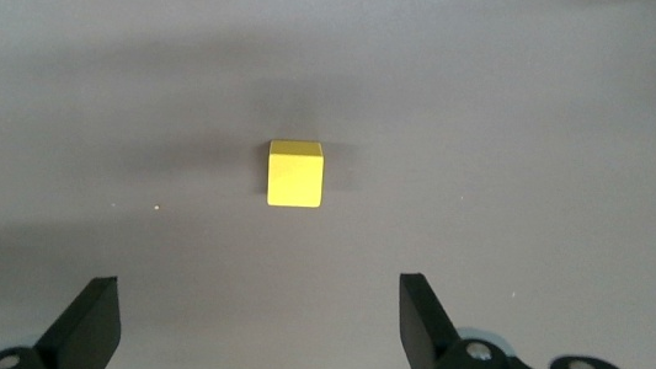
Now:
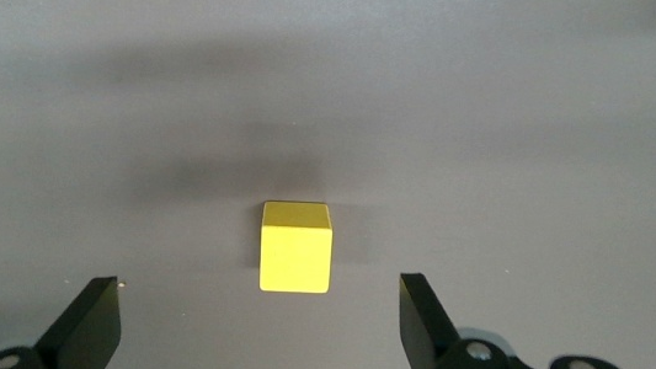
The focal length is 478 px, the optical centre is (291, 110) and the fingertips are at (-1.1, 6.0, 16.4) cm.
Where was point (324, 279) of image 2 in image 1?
[317, 196]
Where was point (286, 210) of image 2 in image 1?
[287, 145]
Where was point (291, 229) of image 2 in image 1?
[291, 156]
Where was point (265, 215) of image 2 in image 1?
[271, 149]
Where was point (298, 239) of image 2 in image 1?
[296, 165]
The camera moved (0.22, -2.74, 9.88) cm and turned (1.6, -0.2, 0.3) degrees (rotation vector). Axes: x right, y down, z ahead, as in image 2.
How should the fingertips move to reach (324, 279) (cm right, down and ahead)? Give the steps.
Match in image 1: (317, 196)
Lens distortion: small
Without the rotation = (317, 196) rotated by (-1.6, 0.2, -0.3) degrees = (319, 210)
Parallax in y = 210 - 279 = -69 px
Pixels from centre = 210 - 110 = 100 px
Depth = (focal length * move down - pixels from centre * move ahead) / parallax = (478 * (-2.74) - 100 * 9.88) / (-69) = (-1309.72 - 988) / (-69) = -2297.72 / (-69) = 33.3 cm
Right of the camera = (x - centre x) * depth / focal length = (324 - 291) * 33.3 / 478 = 2.3 cm
Down from the camera = (y - centre y) * depth / focal length = (279 - 110) * 33.3 / 478 = 11.8 cm
From the fingertips = (right, down, depth) - fingertips = (2.3, 11.8, 33.3) - (-1.1, 6.0, 16.4) = (3.4, 5.8, 16.9) cm
Between the fingers? no
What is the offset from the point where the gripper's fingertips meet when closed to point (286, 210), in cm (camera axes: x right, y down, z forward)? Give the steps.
Match in image 1: (287, 145)
Lens distortion: small
Without the rotation = (287, 145) rotated by (-1.6, 0.2, -0.3) degrees = (289, 158)
Parallax in y = 158 - 210 = -52 px
Pixels from centre = 158 - 110 = 48 px
Depth = (focal length * move down - pixels from centre * move ahead) / parallax = (478 * (-2.74) - 48 * 9.88) / (-52) = (-1309.72 - 474.24) / (-52) = -1783.96 / (-52) = 34.3 cm
Right of the camera = (x - centre x) * depth / focal length = (286 - 291) * 34.3 / 478 = -0.4 cm
Down from the camera = (y - centre y) * depth / focal length = (210 - 110) * 34.3 / 478 = 7.2 cm
From the fingertips = (right, down, depth) - fingertips = (-0.4, 7.2, 34.3) - (-1.1, 6.0, 16.4) = (0.7, 1.2, 17.9) cm
Between the fingers? no
